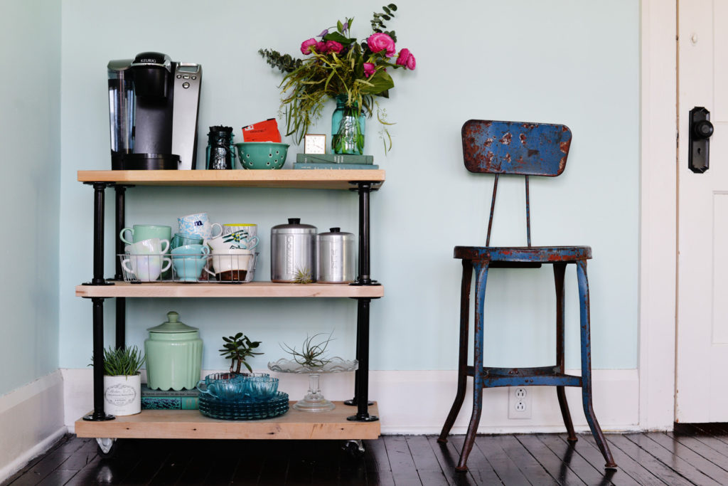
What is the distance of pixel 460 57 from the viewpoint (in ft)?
7.43

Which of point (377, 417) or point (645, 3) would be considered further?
point (645, 3)

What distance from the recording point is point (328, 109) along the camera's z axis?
2.23 m

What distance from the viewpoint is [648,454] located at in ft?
6.66

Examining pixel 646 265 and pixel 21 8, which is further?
pixel 646 265

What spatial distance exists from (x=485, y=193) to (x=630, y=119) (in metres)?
0.59

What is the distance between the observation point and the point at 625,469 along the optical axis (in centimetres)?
188

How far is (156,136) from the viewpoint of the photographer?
6.64 ft

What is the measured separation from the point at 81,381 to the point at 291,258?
86 cm

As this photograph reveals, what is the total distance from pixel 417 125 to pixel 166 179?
2.84ft

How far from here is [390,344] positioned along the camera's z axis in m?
2.24

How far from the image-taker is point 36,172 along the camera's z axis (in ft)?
6.67

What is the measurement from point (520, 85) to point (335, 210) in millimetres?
786

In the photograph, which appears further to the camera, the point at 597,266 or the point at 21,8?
the point at 597,266

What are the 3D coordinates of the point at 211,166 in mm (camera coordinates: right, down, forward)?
(-486, -243, 2064)

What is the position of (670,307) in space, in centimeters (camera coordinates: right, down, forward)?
(109, 23, 230)

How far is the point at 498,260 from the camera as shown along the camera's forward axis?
193cm

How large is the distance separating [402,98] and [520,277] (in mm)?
751

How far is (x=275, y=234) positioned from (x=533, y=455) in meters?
1.05

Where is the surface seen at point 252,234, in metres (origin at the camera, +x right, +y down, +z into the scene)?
(-0.35, -0.03, 2.05)

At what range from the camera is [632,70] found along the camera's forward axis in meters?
2.30
